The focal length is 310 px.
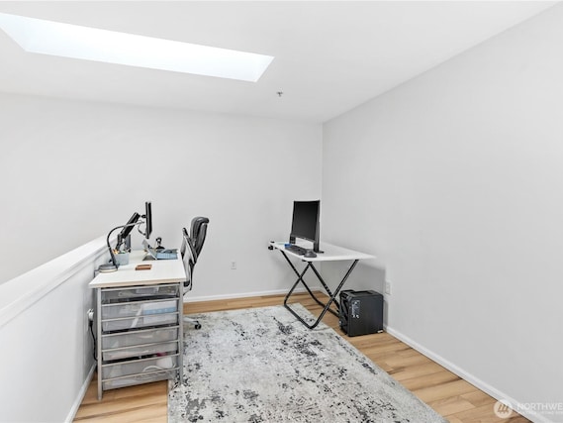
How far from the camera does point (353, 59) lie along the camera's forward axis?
2.49m

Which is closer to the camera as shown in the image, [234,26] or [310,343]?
[234,26]

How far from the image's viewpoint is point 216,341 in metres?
2.85

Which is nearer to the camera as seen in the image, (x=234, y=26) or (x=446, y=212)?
(x=234, y=26)

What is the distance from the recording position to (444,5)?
71.3 inches

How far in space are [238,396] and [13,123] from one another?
360 centimetres

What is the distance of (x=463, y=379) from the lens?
235 centimetres

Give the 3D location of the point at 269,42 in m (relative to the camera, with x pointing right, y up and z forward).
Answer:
(-0.09, 1.19, 2.19)

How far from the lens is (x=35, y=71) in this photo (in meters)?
2.67

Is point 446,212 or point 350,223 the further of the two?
point 350,223

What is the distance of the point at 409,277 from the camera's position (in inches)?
115

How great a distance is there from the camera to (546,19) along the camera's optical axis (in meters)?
1.90

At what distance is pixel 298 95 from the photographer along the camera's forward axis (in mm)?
3339

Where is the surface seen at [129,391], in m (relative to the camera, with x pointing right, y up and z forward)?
(-1.06, -1.25, 2.11)

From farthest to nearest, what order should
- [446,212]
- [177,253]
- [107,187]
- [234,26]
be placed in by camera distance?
[107,187]
[177,253]
[446,212]
[234,26]

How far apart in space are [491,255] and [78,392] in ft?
9.42

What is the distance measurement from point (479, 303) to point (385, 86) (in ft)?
6.78

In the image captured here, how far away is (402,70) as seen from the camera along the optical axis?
2702 millimetres

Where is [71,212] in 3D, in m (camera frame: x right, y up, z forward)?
(-2.40, -0.01, 3.46)

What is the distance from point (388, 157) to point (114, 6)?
2.58 meters

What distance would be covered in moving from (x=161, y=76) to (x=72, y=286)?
1.94 m

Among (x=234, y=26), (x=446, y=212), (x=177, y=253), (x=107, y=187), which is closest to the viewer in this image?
(x=234, y=26)

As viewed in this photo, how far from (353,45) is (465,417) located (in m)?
2.53
